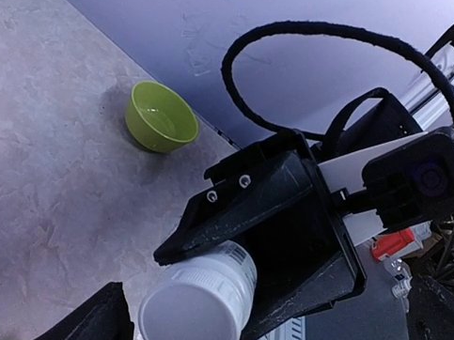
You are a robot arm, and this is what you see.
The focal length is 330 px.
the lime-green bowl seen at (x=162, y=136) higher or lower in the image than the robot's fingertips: higher
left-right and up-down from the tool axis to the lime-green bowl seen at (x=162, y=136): 0.128 metres to the left, then 0.090 metres down
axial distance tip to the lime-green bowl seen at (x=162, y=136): 0.303 metres
